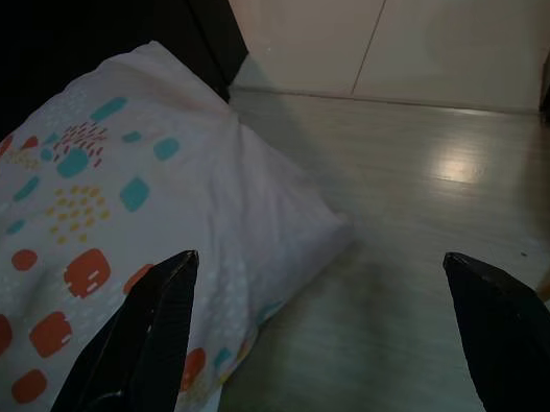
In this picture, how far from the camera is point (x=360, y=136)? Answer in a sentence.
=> The depth at point (x=360, y=136) is 98.9 centimeters.
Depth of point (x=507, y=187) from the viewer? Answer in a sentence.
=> The distance from the camera to point (x=507, y=187) comes out to 84.2 centimeters.
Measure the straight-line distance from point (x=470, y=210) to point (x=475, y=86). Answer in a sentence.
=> The actual distance between point (x=470, y=210) and point (x=475, y=86) is close to 32.7 centimeters.
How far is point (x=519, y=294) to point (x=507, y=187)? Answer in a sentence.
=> Going straight from point (x=519, y=294) to point (x=507, y=187) covers 86.6 centimeters.
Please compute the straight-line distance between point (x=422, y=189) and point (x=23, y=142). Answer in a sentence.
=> The 3D distance between point (x=422, y=189) and point (x=23, y=142) comes to 71.9 centimeters.
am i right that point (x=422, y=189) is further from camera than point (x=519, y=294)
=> Yes.
